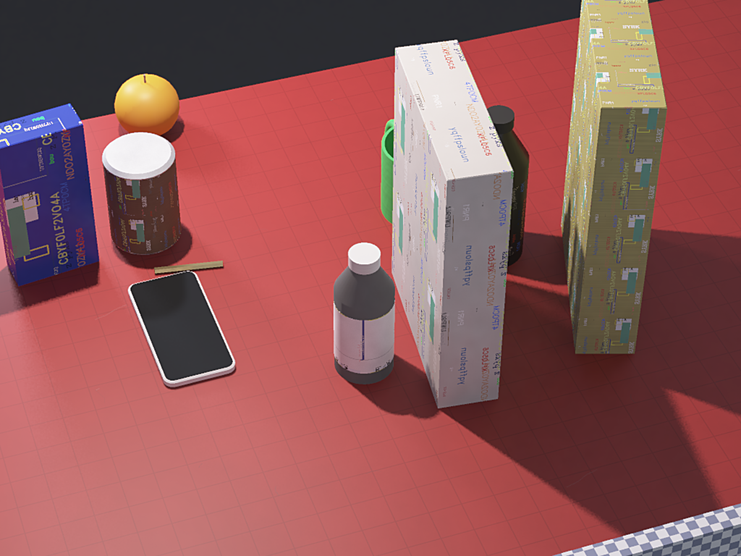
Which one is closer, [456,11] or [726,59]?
[726,59]

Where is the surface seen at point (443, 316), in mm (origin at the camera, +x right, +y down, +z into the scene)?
(67, 36, 1831)

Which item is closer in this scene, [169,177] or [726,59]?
[169,177]

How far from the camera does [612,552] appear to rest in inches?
65.06

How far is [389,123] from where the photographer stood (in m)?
2.123

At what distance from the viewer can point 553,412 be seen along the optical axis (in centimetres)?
191.2

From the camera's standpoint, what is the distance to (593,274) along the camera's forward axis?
1896 mm

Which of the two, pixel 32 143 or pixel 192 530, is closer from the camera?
pixel 192 530

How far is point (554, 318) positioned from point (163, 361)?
394mm

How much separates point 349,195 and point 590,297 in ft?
1.131

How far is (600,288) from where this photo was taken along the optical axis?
190.9cm

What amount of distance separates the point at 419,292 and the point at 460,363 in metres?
0.087

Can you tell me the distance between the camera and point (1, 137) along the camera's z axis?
6.320ft

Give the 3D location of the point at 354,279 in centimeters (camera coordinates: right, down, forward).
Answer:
(-1.5, 0.1, 186.5)

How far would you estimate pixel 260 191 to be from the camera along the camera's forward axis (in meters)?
2.149

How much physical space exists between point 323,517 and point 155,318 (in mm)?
304

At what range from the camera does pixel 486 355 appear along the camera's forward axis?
1.879 m
